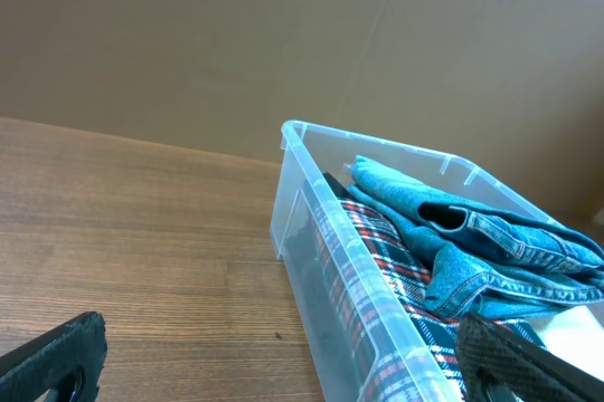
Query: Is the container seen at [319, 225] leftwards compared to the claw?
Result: No
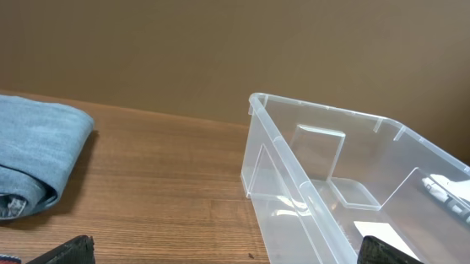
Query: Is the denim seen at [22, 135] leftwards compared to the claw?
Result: Yes
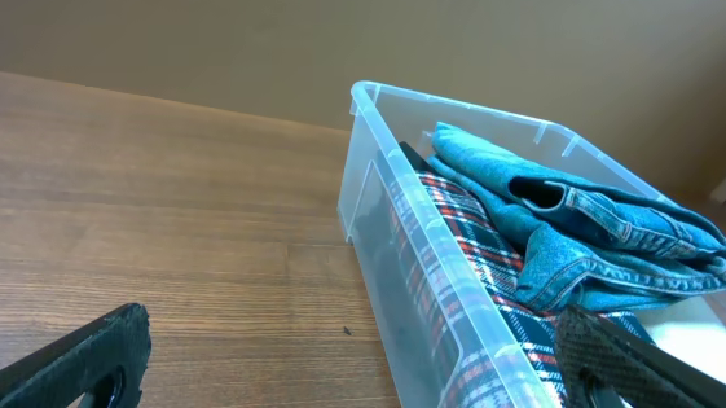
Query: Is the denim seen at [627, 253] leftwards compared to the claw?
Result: No
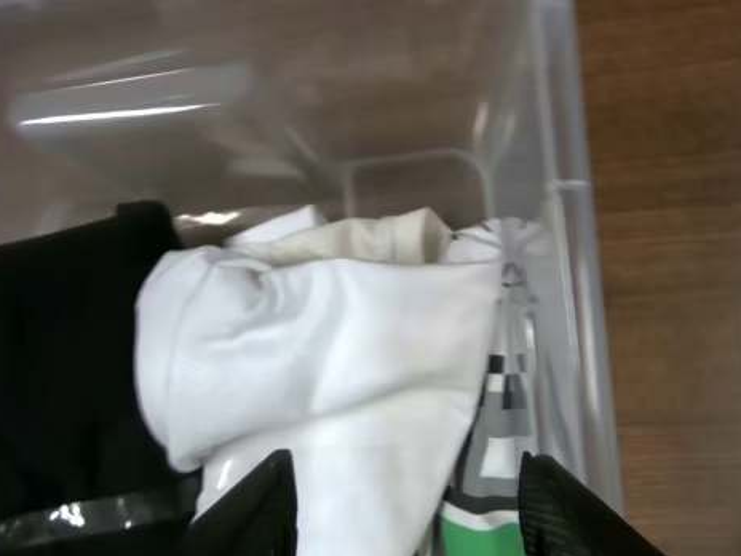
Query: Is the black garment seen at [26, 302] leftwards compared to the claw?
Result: Yes
